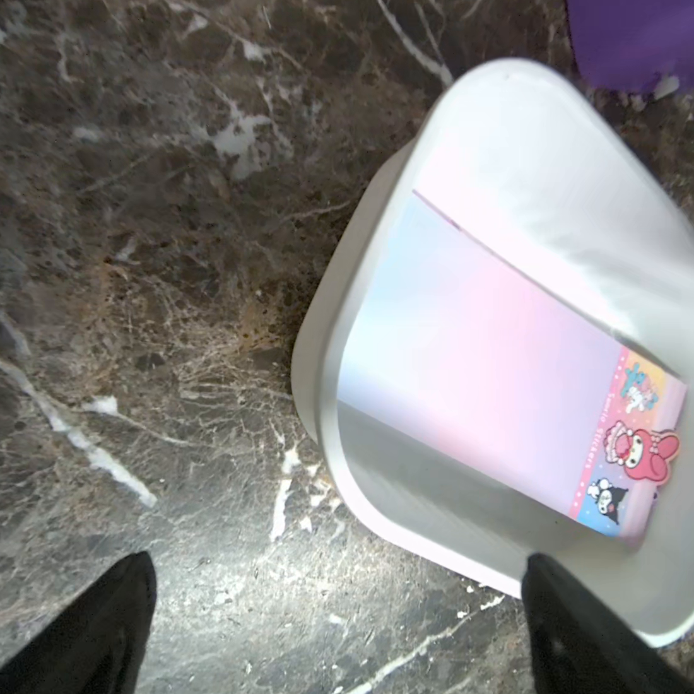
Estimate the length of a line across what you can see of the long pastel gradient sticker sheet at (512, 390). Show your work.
True size ~ 10.6 cm
Edges: (473, 468), (558, 300)
Size in pixels = sqrt((558 - 473)**2 + (468 - 300)**2) = 188 px
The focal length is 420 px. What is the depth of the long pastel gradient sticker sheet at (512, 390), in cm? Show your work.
Depth = focal length * true size / size in pixels = 420 * 10.6 / 188 = 23.7 cm
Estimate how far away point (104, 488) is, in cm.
16.2
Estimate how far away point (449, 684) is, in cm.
23.2
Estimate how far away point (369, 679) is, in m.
0.212
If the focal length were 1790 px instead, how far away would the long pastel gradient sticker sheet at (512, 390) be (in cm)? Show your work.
Depth = focal length * true size / size in pixels = 1790 * 10.6 / 188 = 100.9 cm
